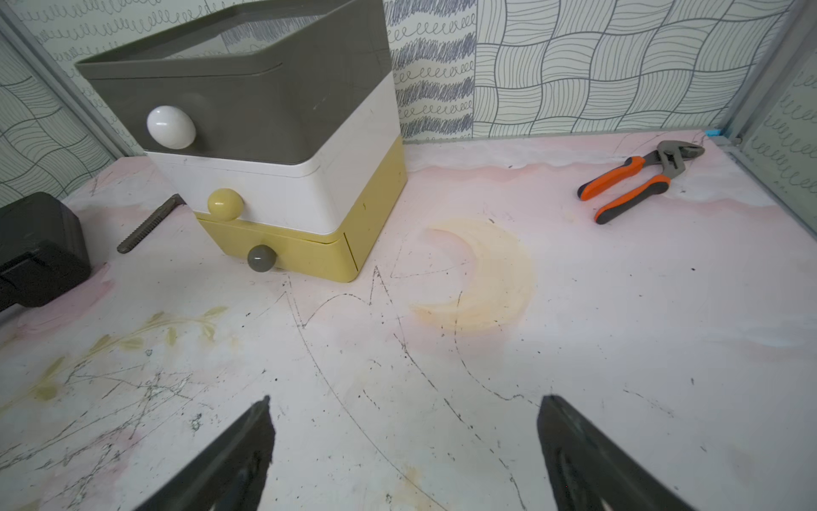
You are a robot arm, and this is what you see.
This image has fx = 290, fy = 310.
**How much farther forward along the approach axis is the yellowish knob at (225,203) than the fingertips? I need it in centimeters.**
About 18.5 cm

**For alignment with the top dark grey tier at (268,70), is a rightward move of the end effector required?**
Nope

**distance left right from fingers to the white knob at (171,128)? I need it in centimeters.**
Left 17.3 cm

